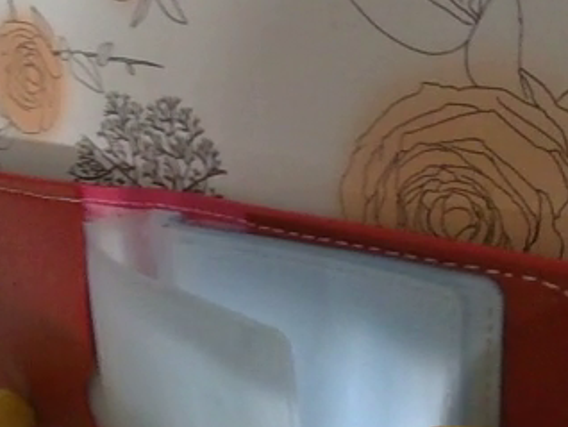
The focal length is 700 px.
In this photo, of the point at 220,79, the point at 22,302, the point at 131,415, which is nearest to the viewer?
the point at 220,79

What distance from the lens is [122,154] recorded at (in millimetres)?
141

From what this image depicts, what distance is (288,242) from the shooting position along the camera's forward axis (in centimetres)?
11.3

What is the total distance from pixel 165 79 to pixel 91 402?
3.04 inches

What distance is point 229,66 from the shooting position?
11.9 centimetres

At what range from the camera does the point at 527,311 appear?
9.3 centimetres

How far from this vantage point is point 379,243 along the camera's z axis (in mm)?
105

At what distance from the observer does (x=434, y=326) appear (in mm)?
99

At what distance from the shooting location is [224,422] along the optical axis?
0.128 meters

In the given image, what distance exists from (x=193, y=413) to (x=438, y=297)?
0.058 m

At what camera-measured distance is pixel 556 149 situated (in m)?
0.090

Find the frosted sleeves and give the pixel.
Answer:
(340, 411)

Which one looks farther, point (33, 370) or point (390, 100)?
point (33, 370)

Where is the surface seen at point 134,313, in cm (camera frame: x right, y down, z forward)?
(-2.9, 2.0, 13.6)

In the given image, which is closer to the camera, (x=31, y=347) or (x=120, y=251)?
(x=120, y=251)

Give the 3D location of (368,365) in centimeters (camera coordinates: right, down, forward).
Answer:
(1.3, 2.3, 10.7)

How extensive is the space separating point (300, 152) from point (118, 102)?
0.045 meters
